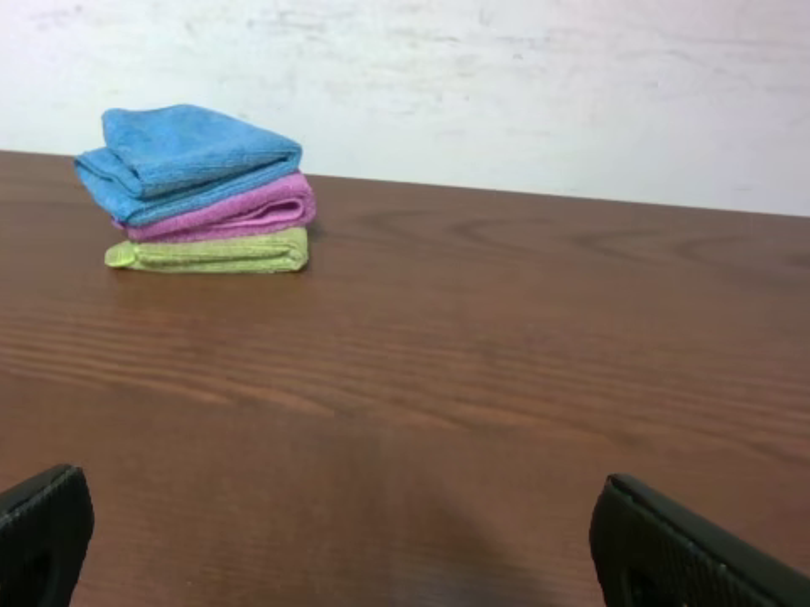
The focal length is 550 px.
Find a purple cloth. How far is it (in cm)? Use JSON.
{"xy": [272, 208], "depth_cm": 44.9}
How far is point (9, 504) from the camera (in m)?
0.075
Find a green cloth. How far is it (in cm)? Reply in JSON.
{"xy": [264, 253], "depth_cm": 43.2}
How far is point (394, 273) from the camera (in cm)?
44.8
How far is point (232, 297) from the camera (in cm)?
41.2
